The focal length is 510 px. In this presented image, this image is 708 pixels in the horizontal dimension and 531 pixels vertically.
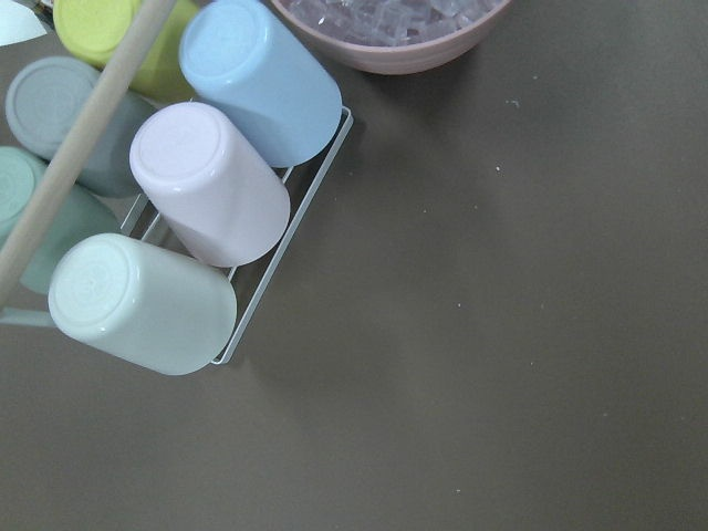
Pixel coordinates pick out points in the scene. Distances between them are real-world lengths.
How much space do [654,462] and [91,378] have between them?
1.416 feet

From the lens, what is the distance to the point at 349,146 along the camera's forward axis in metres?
0.420

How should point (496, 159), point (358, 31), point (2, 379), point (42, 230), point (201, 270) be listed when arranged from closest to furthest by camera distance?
point (42, 230) < point (201, 270) < point (358, 31) < point (496, 159) < point (2, 379)

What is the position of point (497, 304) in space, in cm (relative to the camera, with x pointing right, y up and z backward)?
(10.7, -2.7, -38.5)

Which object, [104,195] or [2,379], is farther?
[2,379]

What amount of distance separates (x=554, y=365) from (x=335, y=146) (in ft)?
0.776

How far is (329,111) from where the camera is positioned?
0.319 metres

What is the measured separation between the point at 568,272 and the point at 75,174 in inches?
12.92

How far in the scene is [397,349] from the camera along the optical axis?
1.283 feet

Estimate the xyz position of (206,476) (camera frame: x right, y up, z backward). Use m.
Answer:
(-0.115, -0.161, -0.398)

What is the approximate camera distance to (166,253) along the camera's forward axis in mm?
286

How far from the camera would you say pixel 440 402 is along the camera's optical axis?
0.381 meters

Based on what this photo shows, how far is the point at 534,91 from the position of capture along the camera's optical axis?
40.4 centimetres

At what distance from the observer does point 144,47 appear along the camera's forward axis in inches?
10.58

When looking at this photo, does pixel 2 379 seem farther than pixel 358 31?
Yes

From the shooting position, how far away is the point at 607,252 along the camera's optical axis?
14.92 inches

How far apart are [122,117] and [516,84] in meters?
0.291

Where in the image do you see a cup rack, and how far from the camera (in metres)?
(258,297), 0.411 metres
